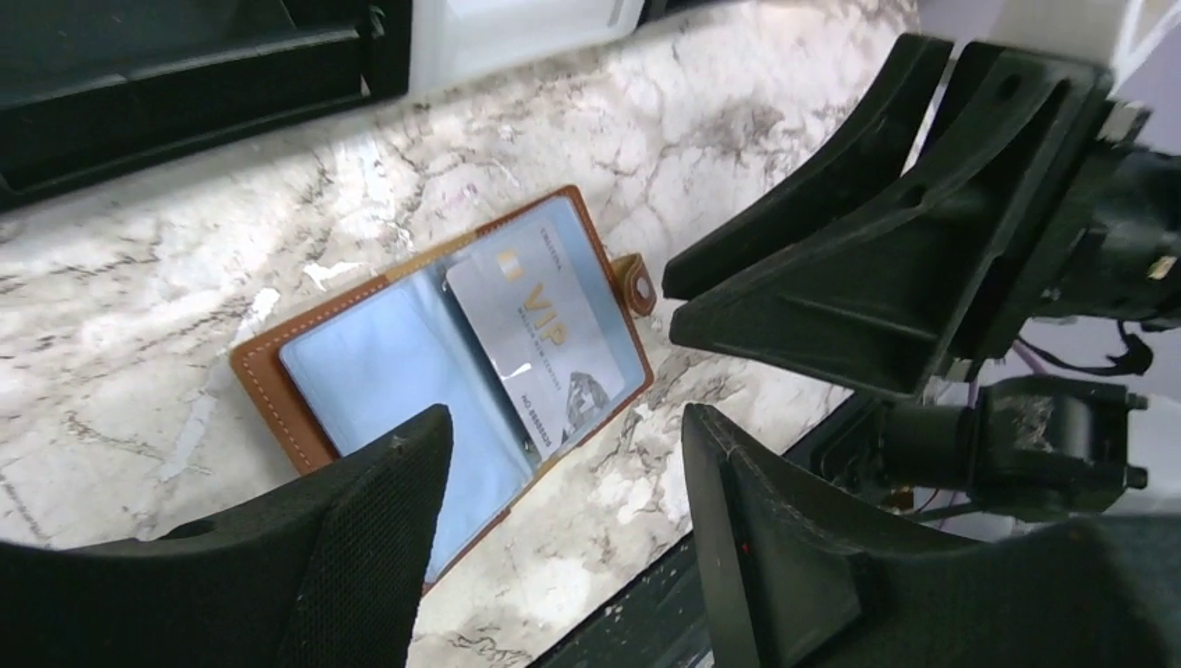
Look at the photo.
Q: After mirroring the image left-to-right, would the pale credit card at x=514, y=284 sit to the left or right of the brown leather wallet?
Options: left | right
A: left
Q: If this photo were mirrored by mistake, on which side of the pale credit card at x=514, y=284 would the brown leather wallet appear, left or right?
Options: left | right
A: right
Q: After a quarter turn to the left, which edge would the card holder at x=379, y=355 be closer to, the bottom or top?
Options: top | bottom
A: bottom
